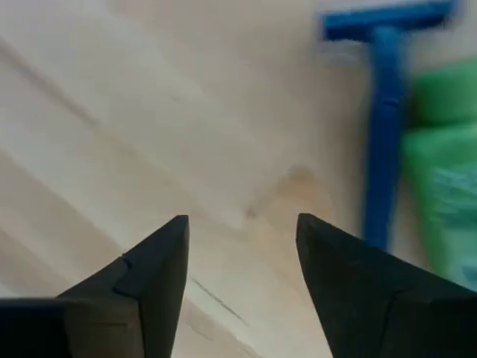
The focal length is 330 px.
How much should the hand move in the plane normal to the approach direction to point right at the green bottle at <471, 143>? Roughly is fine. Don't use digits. Right: six centimetres; up: three centimetres
